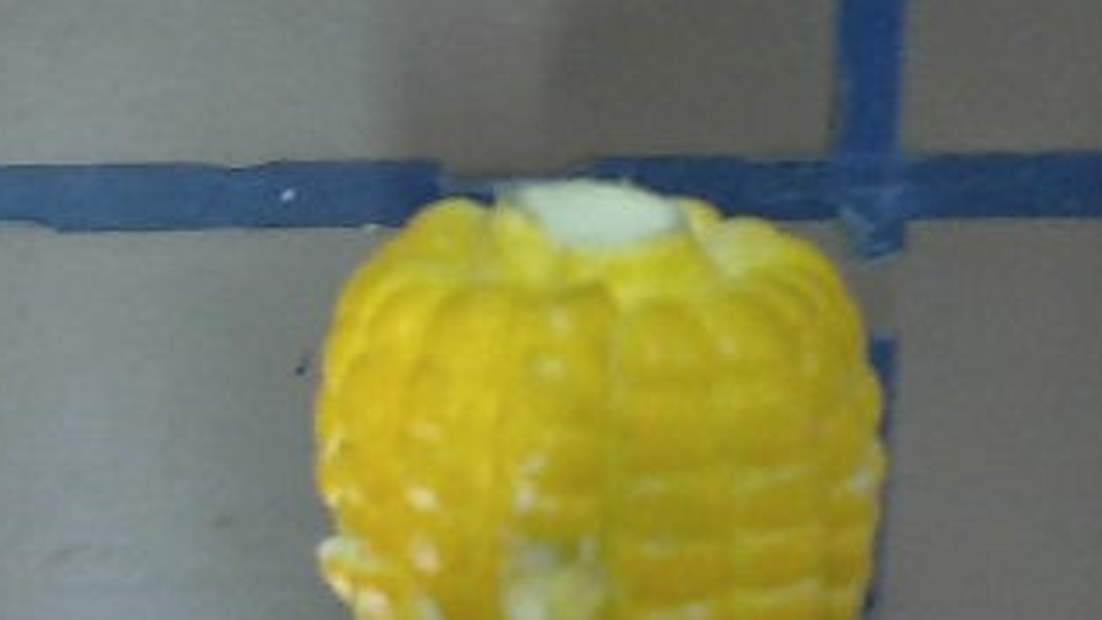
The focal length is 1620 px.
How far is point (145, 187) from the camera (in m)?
0.238
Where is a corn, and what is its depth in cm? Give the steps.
Location: (599, 453)
Endpoints: (327, 576), (865, 576)
Size in pixels = 865 - 327 = 538 px
True size ~ 4.7 cm
Distance from the camera = focal length * true size / size in pixels = 1620 * 4.7 / 538 = 14.2 cm
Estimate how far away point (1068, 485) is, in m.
0.250
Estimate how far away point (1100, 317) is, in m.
0.245
